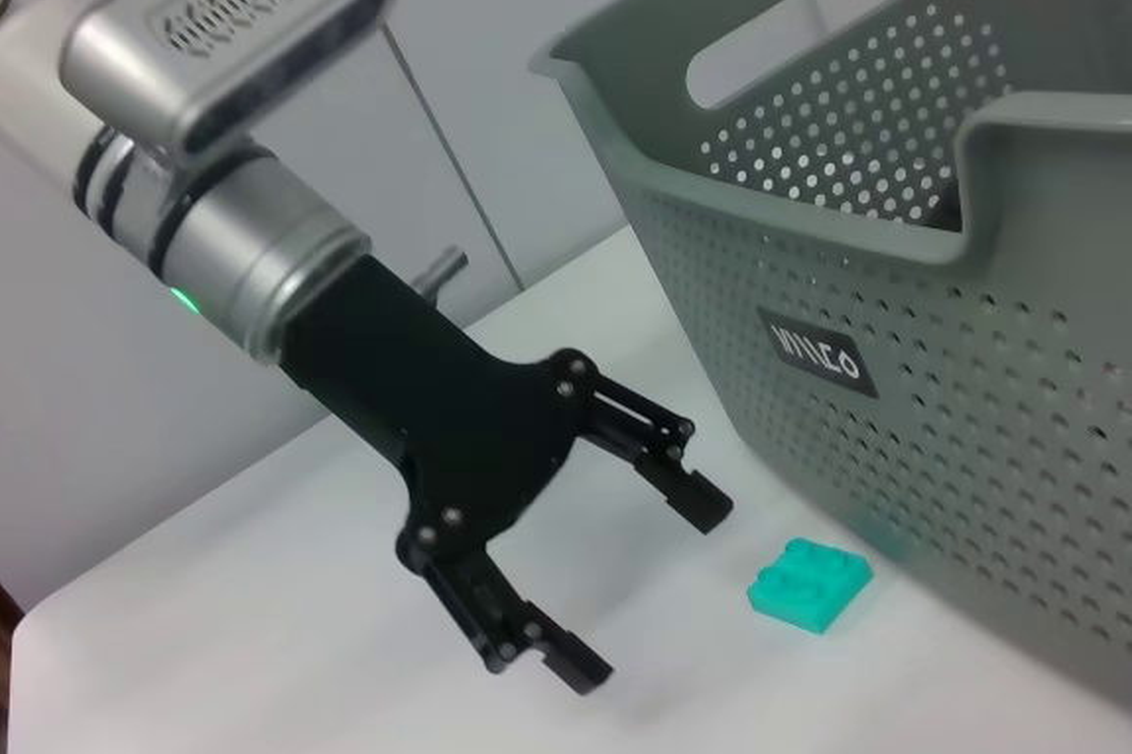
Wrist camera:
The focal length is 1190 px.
the depth move for the small teal block near (812, 587) to reach the storage bin near (975, 335), relative to the camera, is closer
The small teal block near (812, 587) is the target; the vertical direction the storage bin near (975, 335) needs to travel in the image is down.
To bring the small teal block near (812, 587) to the horizontal middle of the image, push it to the left.
